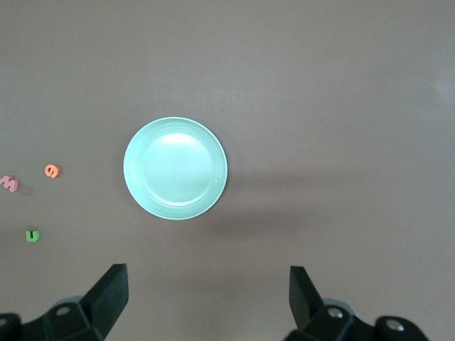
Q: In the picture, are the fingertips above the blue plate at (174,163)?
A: No.
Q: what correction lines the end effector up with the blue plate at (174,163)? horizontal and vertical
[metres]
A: 0.094 metres left and 0.032 metres up, roughly.
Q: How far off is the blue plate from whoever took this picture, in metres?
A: Approximately 0.545 metres.
